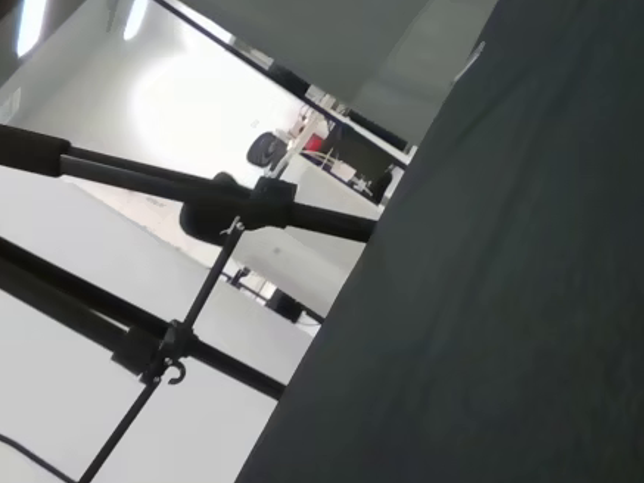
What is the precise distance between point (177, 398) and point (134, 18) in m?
5.414

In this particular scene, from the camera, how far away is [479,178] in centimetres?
42.1

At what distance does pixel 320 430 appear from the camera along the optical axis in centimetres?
40.6

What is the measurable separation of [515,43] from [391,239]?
0.489 feet

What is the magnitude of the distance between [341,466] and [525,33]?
0.321m

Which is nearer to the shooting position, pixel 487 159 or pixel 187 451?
pixel 487 159

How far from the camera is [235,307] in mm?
2344

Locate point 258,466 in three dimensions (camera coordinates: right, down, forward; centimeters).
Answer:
(-3.3, 12.0, 48.6)

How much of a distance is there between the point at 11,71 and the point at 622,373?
670.7 centimetres

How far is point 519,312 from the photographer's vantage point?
0.877ft

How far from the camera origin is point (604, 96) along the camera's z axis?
319 mm

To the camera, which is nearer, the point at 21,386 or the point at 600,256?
the point at 600,256

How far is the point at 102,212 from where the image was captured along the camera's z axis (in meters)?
2.108

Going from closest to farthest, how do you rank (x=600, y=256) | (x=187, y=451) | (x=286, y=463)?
(x=600, y=256) → (x=286, y=463) → (x=187, y=451)

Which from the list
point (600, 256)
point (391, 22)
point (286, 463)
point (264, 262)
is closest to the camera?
point (600, 256)

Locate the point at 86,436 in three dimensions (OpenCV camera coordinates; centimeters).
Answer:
(-42.4, 35.3, 166.7)

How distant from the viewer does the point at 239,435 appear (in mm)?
1893

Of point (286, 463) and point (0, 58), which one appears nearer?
point (286, 463)

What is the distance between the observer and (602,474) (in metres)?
0.174

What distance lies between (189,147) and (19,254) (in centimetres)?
583.9

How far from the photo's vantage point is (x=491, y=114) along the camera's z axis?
0.492 metres

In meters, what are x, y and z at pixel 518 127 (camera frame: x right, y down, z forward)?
(0.091, -0.053, 0.414)

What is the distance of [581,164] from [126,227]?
1.898 metres
